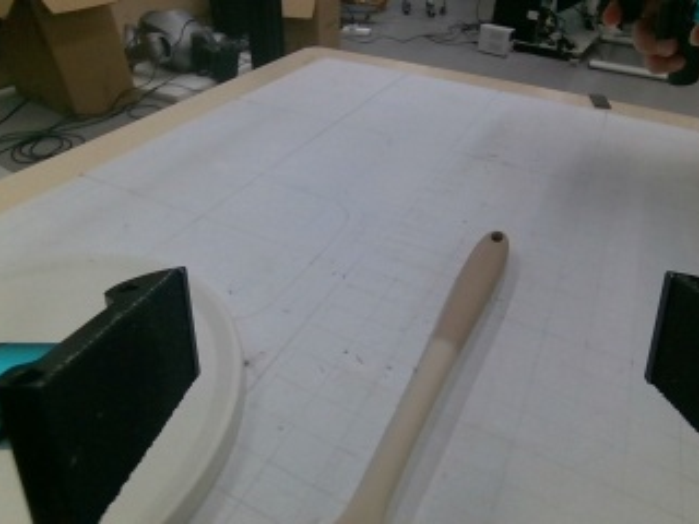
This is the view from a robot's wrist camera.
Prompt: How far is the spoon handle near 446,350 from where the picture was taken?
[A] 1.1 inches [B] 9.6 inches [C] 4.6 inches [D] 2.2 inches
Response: B

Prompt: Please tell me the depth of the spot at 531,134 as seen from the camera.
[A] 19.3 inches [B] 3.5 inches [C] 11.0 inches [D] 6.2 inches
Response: A

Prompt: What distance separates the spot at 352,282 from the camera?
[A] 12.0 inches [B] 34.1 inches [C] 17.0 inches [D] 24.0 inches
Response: A

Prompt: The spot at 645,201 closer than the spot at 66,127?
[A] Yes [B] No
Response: A

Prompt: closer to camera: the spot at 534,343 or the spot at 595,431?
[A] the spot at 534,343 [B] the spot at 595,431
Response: B

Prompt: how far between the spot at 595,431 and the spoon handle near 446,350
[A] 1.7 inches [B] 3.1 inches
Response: B

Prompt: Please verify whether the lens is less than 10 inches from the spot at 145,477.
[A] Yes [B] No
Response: A

